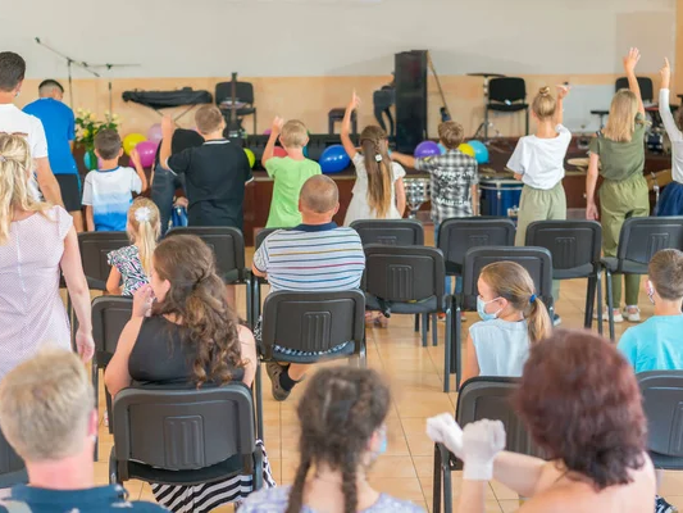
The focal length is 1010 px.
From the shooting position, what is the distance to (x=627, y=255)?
231 inches

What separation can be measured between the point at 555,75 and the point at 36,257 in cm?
1110

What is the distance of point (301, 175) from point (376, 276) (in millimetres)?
1269

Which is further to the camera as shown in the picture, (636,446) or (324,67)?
(324,67)

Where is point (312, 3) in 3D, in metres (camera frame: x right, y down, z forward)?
(-0.38, -3.29, 13.21)

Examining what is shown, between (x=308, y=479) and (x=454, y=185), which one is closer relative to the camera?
(x=308, y=479)

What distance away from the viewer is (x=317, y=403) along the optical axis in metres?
1.93

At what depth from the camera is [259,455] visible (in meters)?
3.35

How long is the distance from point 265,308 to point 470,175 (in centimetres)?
267

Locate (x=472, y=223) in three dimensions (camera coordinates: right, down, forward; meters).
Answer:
(0.76, -0.19, 5.92)

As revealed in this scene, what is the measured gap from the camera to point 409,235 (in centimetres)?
595

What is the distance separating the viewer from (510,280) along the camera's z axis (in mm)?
3590

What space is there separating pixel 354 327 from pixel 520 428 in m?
1.45

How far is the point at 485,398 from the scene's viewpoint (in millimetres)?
3241

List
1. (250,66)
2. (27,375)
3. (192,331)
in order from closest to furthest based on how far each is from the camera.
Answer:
(27,375) → (192,331) → (250,66)

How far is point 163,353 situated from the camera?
3209 millimetres

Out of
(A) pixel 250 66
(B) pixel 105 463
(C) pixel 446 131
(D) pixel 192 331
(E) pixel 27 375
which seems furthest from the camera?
(A) pixel 250 66

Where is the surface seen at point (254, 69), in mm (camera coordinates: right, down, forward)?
(-1143, -2447, 13324)

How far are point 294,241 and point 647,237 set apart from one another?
2276 mm

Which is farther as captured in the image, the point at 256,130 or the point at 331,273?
the point at 256,130

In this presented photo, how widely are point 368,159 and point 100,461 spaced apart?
276 centimetres

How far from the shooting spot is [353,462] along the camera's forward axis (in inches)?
76.5

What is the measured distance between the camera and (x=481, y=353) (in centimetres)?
366
